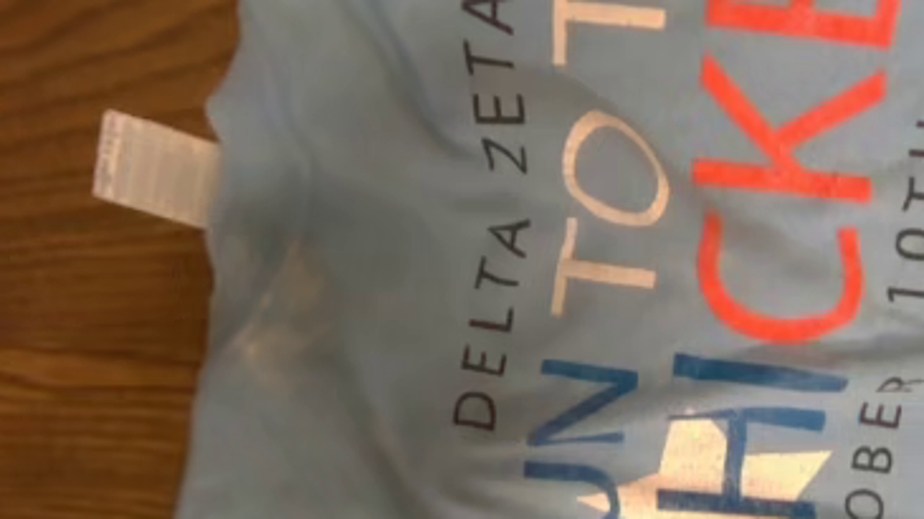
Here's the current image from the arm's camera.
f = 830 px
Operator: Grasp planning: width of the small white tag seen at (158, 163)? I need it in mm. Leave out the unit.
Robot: 35
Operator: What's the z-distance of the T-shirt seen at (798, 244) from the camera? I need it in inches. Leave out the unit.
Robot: 10.3
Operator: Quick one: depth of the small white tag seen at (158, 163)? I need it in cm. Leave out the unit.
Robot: 24.5
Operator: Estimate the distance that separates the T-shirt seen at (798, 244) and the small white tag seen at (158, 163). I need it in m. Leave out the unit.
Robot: 0.198
